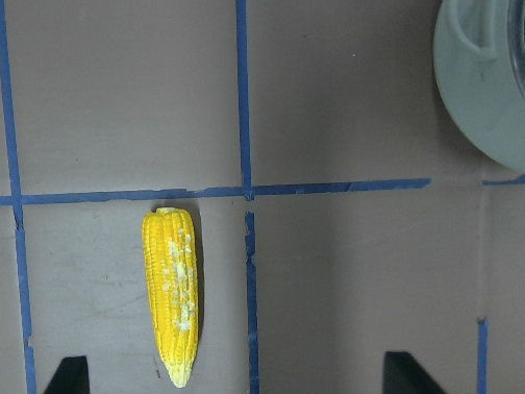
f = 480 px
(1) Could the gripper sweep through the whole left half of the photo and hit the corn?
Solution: yes
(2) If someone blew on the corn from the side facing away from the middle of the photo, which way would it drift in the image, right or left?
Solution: right
